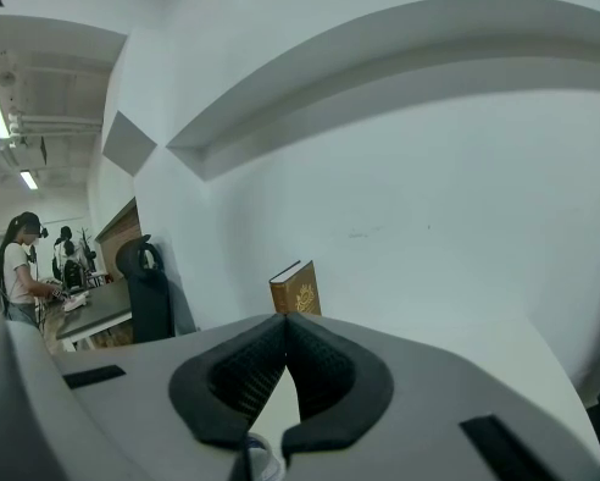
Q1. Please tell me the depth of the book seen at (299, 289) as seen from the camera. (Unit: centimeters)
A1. 47.7 centimeters

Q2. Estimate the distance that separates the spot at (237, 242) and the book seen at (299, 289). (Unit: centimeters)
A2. 33.1 centimeters

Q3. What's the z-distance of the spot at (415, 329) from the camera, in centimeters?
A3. 44.6 centimeters

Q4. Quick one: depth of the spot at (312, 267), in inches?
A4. 21.3 inches

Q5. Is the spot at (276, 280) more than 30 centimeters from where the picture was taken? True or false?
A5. true

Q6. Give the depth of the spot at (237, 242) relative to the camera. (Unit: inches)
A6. 26.6 inches

